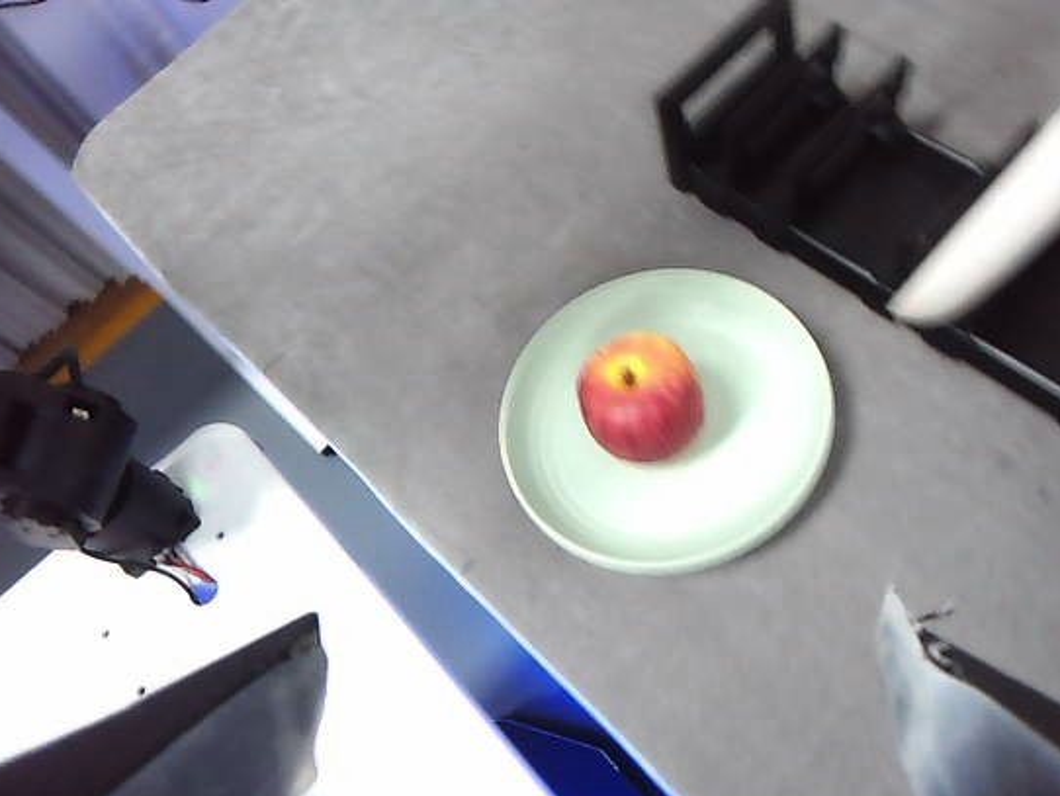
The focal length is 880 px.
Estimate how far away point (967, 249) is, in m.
0.392
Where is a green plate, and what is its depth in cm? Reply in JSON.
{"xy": [693, 509], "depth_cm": 52.0}
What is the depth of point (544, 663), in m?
0.506
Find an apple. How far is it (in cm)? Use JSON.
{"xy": [640, 392], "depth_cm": 48.2}
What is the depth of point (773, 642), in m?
0.485
